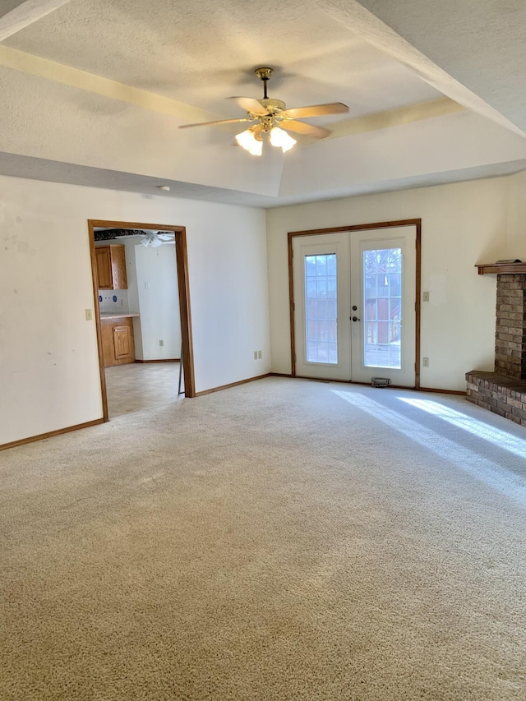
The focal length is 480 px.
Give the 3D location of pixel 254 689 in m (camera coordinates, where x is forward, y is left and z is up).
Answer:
(1.68, 0.03, -1.18)

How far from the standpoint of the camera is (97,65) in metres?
3.33

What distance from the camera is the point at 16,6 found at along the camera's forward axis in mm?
1595

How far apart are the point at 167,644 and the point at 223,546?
0.72 m

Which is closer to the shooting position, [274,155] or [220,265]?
[274,155]

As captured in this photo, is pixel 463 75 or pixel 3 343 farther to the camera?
pixel 3 343

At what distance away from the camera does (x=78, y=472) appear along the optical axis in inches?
146

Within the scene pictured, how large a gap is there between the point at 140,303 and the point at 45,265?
15.0 feet

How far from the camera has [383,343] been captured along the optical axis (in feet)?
20.0

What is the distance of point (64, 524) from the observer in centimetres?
292

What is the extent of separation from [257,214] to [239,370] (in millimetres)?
2214

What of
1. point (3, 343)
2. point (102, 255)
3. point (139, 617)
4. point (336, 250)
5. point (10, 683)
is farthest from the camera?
point (102, 255)

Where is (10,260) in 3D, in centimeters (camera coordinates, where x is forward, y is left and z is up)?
(424, 222, 79)

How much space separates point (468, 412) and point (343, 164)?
9.51 feet

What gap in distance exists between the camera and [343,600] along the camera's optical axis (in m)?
2.14

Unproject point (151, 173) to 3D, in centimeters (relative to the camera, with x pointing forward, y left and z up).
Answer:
(443, 102, 162)

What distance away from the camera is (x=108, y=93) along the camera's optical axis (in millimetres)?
3602

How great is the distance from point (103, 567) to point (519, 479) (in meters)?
2.70

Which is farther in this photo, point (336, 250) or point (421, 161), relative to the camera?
point (336, 250)

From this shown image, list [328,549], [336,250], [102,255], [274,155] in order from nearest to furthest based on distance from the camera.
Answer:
1. [328,549]
2. [274,155]
3. [336,250]
4. [102,255]

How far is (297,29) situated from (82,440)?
3.72 m

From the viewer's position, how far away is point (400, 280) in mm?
5844

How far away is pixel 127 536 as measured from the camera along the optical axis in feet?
9.05
